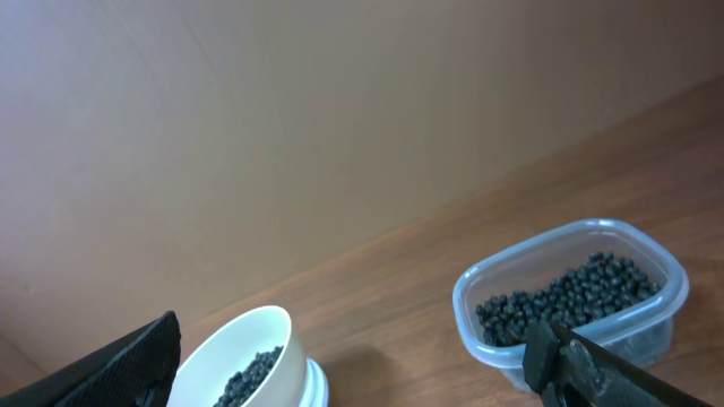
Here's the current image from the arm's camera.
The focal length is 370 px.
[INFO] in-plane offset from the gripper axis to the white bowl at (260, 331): left 12.3 centimeters, down 26.5 centimeters
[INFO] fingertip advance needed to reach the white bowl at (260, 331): 27.6 centimeters
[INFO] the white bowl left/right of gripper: left
